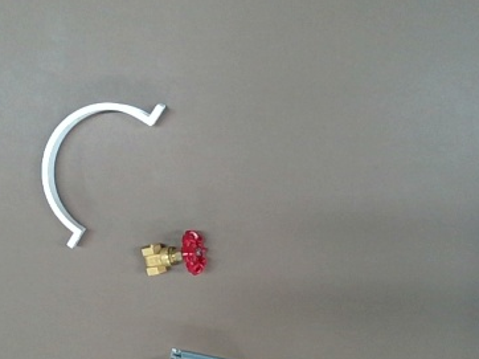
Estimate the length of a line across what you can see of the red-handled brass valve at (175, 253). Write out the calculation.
True size ≈ 7.6 cm
Edge pixels: (142, 253), (205, 253)
Apparent size = 205 - 142 = 63 px
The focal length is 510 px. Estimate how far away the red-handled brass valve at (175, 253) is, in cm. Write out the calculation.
Distance = focal length * true size / apparent size = 510 * 7.6 / 63 = 61.5 cm
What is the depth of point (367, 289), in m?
0.616
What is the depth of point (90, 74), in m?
0.600
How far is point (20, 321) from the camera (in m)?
0.666
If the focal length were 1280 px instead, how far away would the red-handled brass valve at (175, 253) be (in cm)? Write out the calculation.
Distance = focal length * true size / apparent size = 1280 * 7.6 / 63 = 154.4 cm
